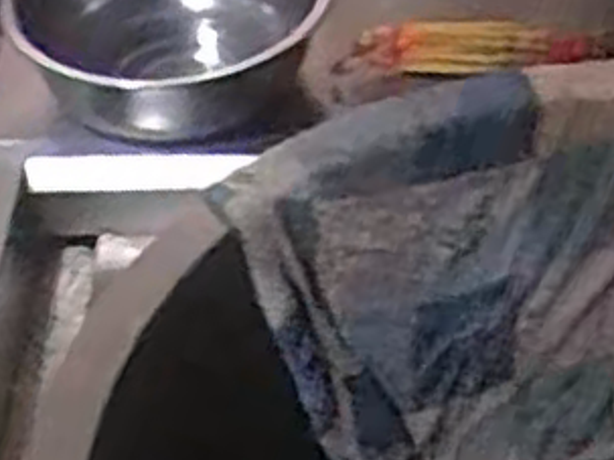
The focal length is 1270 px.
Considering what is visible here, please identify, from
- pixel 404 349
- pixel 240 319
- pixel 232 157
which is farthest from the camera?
pixel 232 157

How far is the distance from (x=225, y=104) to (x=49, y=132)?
0.153 m

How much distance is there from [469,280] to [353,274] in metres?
0.094

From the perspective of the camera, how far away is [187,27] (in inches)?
42.94

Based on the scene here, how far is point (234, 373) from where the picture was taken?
81.8cm

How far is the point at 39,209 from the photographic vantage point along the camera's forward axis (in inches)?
39.99

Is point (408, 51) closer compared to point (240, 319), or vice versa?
point (240, 319)

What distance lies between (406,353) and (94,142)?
0.994ft

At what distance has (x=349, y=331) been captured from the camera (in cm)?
84.0

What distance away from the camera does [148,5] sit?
110.7cm

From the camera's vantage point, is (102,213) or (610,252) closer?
(610,252)

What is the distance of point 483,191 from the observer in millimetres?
845

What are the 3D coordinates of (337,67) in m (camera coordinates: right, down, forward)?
(0.024, -0.129, 1.023)

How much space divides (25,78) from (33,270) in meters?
0.162

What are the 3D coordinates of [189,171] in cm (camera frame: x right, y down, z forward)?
(-9.2, -4.6, 99.3)

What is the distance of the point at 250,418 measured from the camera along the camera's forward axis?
83.4cm

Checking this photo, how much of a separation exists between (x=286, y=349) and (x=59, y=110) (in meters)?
0.308

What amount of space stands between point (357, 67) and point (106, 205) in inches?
9.15

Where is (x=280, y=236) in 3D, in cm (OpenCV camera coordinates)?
(-1.6, 0.4, 77.8)

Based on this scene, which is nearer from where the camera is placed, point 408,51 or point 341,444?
point 341,444

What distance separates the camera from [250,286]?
30.75 inches

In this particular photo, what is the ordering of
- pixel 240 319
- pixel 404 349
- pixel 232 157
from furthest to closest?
pixel 232 157
pixel 404 349
pixel 240 319

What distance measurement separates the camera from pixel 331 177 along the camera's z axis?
2.597 feet
